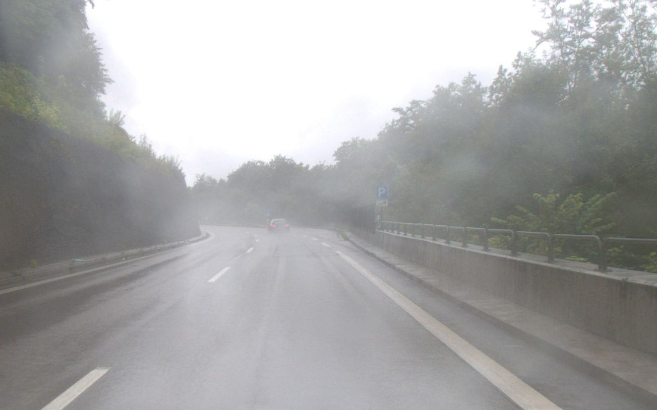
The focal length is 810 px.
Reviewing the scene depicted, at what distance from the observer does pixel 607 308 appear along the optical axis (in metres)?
9.65

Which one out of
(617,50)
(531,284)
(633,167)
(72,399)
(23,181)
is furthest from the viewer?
(617,50)

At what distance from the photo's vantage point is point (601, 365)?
7.95 meters

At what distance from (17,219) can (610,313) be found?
59.7ft

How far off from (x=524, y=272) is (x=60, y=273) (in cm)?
1458

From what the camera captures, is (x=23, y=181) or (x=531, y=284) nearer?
(x=531, y=284)

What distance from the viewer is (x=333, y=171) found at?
3879 cm

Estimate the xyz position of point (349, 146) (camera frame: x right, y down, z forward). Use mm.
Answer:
(972, -2660, 38725)

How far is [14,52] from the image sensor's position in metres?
72.7

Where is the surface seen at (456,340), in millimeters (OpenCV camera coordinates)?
(1617, 1641, 10339)

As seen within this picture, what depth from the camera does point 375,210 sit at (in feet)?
127

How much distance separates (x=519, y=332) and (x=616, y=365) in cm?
257

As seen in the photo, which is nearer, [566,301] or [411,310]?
[566,301]

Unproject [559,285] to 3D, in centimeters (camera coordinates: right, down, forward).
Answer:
(314, 104, 1114)

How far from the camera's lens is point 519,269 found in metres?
13.2

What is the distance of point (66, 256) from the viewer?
26.6 metres

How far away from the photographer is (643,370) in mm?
7457

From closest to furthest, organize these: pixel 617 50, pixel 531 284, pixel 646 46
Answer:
pixel 531 284 → pixel 646 46 → pixel 617 50

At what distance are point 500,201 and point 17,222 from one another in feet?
64.2

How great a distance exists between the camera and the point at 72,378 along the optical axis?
7.75 meters

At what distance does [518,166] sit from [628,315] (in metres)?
22.4

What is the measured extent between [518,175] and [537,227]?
16.5ft

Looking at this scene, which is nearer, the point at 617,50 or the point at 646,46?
the point at 646,46
